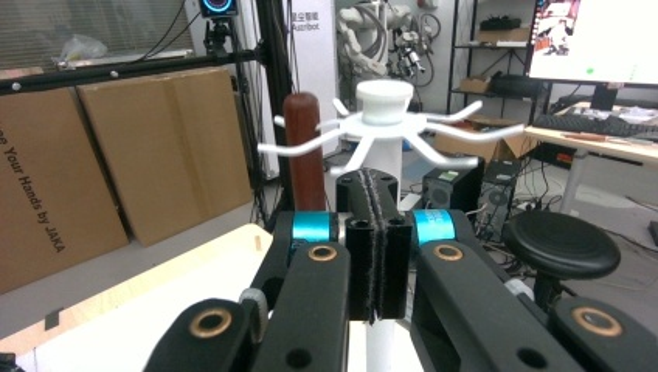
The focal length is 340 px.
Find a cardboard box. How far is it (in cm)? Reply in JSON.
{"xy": [163, 117], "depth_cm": 180.3}
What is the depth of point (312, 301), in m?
0.057
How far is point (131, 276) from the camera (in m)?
1.679
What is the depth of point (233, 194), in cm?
223.0
